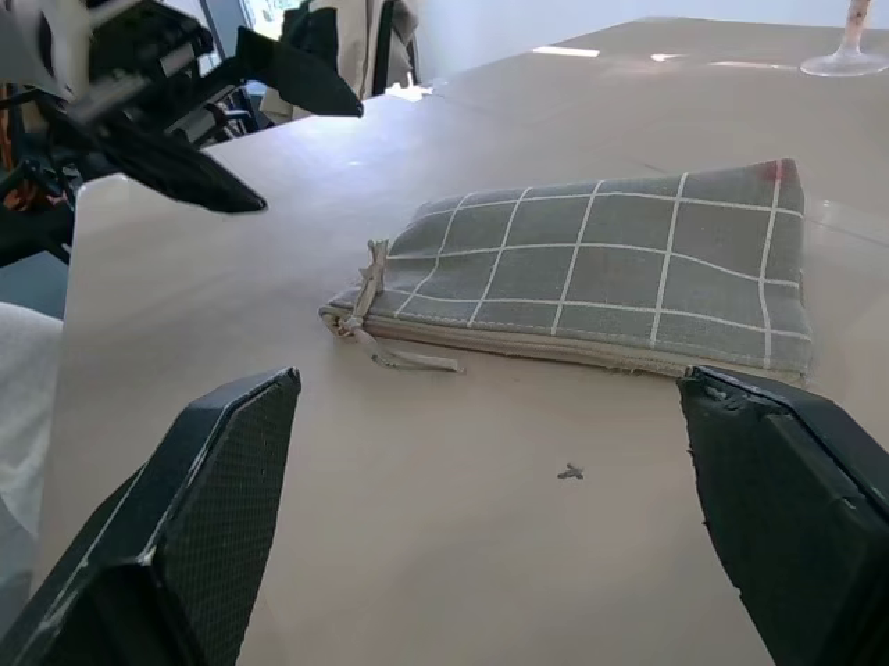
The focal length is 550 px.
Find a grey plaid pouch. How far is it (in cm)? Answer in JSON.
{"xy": [661, 276], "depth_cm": 23.3}
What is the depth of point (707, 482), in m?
0.089
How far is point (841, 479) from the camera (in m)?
0.063
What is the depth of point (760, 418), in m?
0.075
